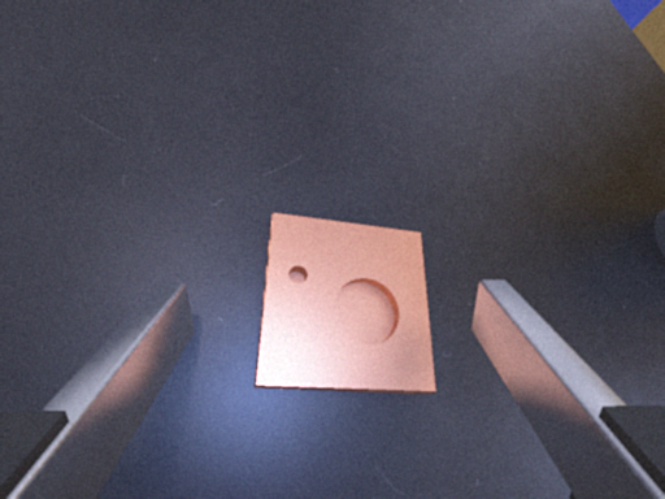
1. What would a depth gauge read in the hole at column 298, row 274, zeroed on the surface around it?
0.3 inches.
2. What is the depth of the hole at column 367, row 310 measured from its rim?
0.2 inches.
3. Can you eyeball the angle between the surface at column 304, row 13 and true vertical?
90 deg.
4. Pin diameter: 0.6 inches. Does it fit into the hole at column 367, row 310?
Yep.
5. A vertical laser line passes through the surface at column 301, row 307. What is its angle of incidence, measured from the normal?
0 deg.
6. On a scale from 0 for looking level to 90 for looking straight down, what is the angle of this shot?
62 deg.
